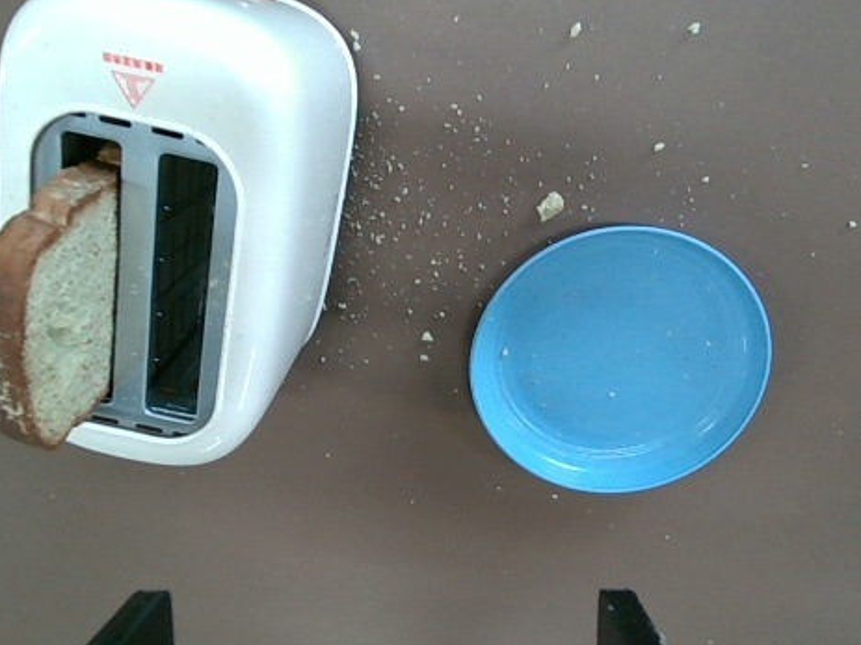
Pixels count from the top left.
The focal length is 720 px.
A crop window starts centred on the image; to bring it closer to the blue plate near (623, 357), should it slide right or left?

right

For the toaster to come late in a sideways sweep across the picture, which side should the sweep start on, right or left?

right

